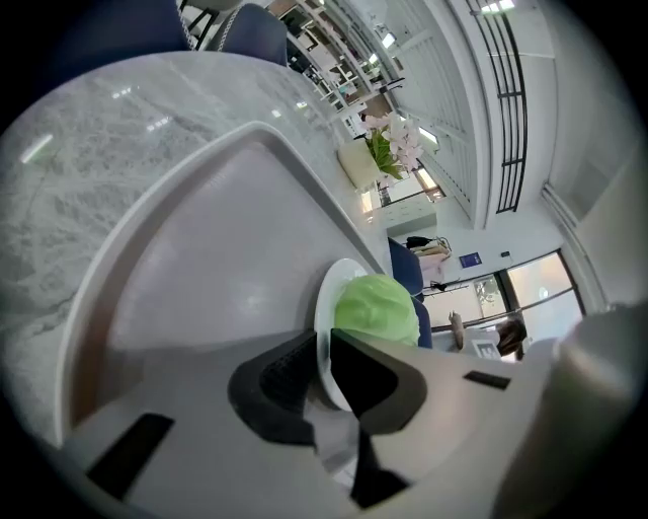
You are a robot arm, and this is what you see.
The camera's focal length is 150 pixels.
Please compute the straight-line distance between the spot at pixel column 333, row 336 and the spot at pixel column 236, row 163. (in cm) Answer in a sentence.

The distance is about 14.3 cm.

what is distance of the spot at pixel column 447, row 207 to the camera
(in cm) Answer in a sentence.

I'd say 323.1 cm.

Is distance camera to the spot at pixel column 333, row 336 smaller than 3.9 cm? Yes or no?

no

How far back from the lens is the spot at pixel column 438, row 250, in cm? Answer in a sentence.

The depth is 254.7 cm.

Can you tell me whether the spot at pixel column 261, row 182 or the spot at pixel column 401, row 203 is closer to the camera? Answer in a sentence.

I'd say the spot at pixel column 261, row 182.

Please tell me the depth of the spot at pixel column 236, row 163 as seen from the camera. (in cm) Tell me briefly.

9.7 cm from the camera.

